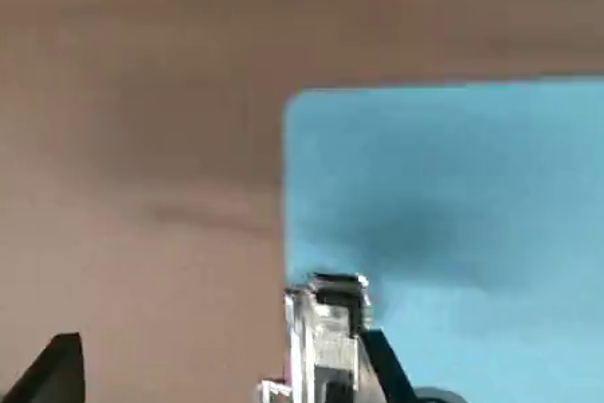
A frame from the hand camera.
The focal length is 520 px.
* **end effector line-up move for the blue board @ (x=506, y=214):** 8.6 cm right and 3.7 cm up
